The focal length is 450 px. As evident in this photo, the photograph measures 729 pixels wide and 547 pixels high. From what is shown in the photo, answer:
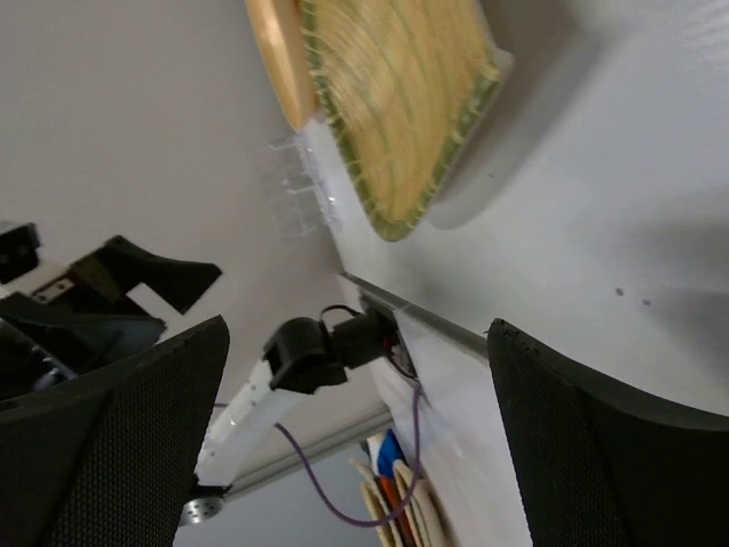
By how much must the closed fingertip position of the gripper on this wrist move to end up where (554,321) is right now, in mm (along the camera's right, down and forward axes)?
(89, 5, 56)

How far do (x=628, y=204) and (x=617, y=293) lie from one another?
0.035 metres

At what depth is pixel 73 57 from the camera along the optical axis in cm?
72.2

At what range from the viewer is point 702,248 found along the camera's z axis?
120 mm

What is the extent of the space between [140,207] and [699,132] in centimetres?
81.7

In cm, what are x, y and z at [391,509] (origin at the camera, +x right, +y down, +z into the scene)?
(2.7, 38.6, 71.6)

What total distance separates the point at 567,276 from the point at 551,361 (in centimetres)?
8.9

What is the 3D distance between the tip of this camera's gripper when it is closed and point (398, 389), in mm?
568

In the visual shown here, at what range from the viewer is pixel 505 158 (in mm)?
194

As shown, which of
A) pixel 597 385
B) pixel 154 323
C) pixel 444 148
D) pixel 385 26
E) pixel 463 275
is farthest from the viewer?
pixel 154 323

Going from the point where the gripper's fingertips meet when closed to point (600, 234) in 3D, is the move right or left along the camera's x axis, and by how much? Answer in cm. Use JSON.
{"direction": "right", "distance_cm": 8.5}

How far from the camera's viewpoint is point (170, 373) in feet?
0.353

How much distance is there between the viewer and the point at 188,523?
596mm

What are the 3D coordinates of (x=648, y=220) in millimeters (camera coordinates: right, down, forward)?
(82, -15, 133)

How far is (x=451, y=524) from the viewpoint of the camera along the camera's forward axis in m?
0.696

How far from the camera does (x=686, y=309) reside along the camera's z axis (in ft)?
0.433

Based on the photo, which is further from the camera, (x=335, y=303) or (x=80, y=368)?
(x=335, y=303)

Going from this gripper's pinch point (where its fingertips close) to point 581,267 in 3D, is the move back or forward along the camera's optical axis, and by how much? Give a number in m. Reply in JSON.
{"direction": "forward", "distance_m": 0.023}

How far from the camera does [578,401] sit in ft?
0.273

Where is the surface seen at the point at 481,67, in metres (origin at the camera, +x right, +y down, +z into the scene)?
(0.032, -0.061, 0.134)

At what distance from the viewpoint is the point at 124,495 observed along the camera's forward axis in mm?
89

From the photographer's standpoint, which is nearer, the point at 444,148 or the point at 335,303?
the point at 444,148

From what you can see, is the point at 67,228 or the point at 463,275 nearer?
the point at 463,275

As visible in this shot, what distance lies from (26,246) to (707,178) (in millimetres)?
456

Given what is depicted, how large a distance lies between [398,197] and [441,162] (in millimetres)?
115

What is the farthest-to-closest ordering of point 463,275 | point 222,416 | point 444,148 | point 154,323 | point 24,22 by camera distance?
point 24,22, point 222,416, point 154,323, point 463,275, point 444,148

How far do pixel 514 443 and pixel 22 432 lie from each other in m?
0.107
